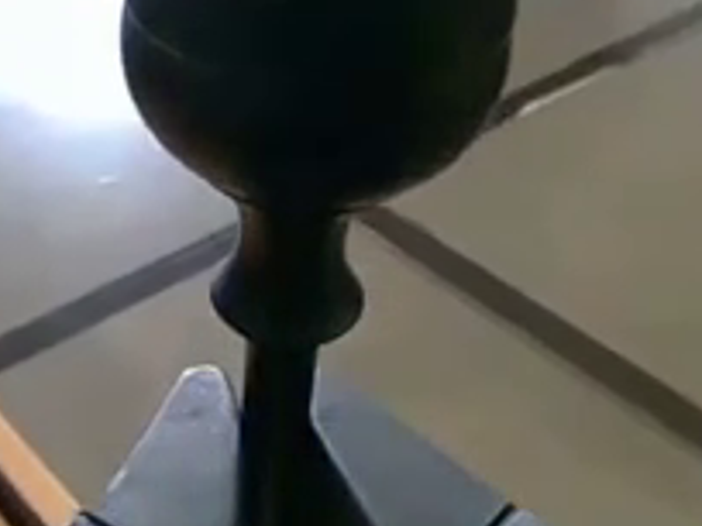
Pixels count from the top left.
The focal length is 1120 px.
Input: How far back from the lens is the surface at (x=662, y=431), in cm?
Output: 171
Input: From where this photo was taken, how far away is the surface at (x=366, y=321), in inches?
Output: 73
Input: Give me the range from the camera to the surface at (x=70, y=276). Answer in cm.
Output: 189
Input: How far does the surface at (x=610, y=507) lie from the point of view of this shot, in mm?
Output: 1594
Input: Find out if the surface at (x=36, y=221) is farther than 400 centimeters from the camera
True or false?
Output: false
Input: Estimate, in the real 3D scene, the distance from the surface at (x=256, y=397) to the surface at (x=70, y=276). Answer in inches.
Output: 73
